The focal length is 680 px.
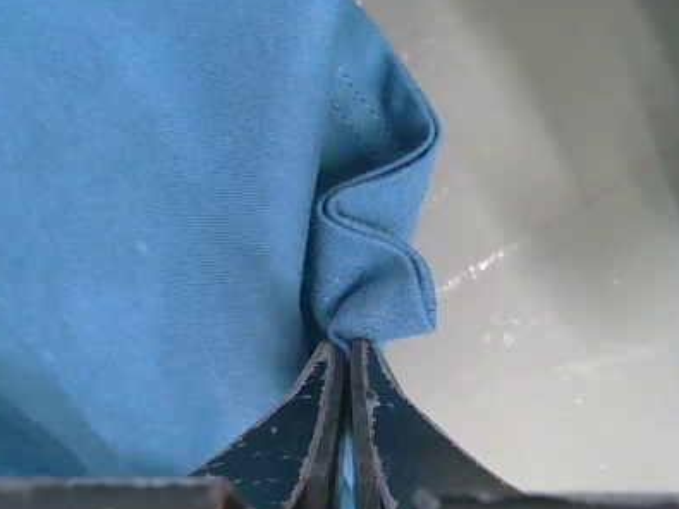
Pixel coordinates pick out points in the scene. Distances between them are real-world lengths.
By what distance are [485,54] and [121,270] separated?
0.324 feet

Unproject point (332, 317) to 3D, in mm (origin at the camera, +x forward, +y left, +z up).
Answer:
(159, 1, -15)

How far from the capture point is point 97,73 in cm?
14.4

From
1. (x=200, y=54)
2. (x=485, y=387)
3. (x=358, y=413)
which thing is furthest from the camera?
(x=485, y=387)

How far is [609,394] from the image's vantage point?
0.189 meters

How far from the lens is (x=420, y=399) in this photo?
17.9 centimetres

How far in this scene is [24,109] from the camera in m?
0.144

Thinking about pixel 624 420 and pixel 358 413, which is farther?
pixel 624 420

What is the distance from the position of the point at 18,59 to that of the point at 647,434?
0.192 metres

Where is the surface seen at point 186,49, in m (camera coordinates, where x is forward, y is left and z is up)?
(0.145, 0.033, 0.044)

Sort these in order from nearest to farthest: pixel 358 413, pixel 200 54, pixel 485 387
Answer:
pixel 358 413 < pixel 200 54 < pixel 485 387

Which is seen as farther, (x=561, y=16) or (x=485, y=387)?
(x=485, y=387)

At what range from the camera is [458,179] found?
0.165m

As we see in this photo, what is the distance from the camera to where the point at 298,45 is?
145 mm

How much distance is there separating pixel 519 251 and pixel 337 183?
0.052 meters

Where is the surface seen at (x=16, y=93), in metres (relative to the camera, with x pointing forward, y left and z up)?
(0.143, 0.068, 0.034)

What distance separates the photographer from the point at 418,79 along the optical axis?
0.514 feet

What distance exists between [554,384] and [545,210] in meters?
0.050

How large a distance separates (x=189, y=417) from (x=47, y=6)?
0.098m

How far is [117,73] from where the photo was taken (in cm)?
14.5

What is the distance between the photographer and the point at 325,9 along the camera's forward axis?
0.143 meters

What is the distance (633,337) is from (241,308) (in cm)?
10.9

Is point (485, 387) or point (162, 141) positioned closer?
point (162, 141)
